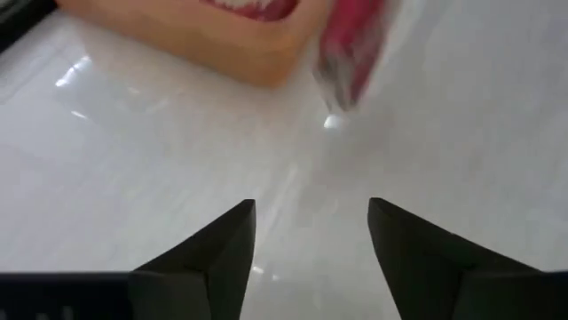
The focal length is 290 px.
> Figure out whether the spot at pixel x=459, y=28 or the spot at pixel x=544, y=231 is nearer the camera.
It's the spot at pixel x=544, y=231.
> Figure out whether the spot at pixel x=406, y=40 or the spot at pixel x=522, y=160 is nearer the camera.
It's the spot at pixel x=522, y=160.
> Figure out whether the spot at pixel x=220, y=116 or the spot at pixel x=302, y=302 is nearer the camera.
It's the spot at pixel x=302, y=302.
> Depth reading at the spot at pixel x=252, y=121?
21.0 cm, roughly.
